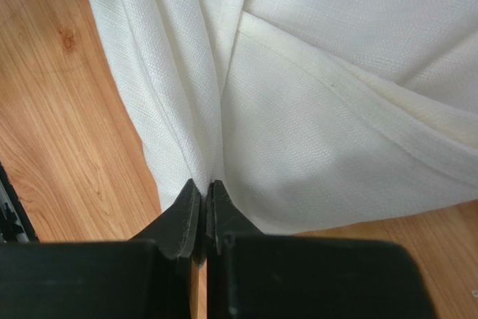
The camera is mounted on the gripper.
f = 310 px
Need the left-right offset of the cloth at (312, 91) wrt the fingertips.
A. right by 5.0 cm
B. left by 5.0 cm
A. right by 5.0 cm

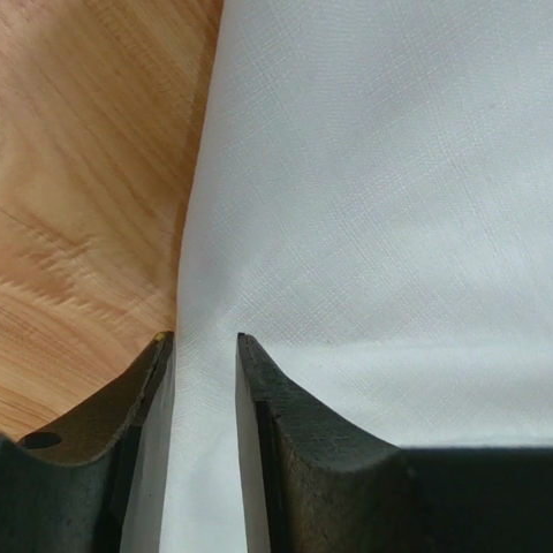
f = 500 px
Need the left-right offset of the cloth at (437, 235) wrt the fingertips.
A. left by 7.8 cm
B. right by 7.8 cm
B. right by 7.8 cm

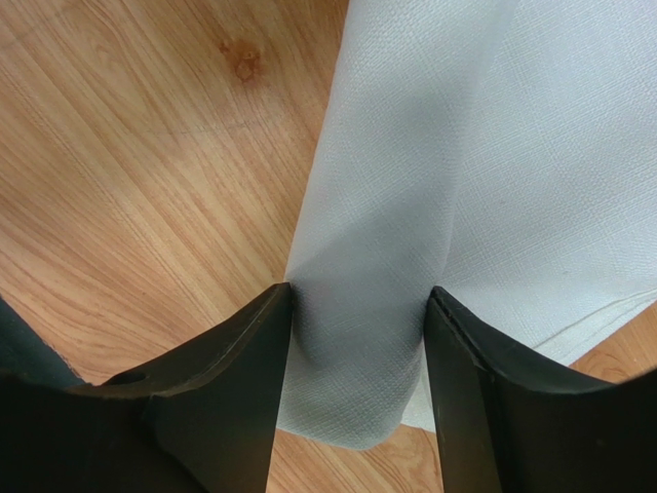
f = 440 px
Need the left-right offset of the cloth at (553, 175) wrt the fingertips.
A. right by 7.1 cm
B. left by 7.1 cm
A. right by 7.1 cm

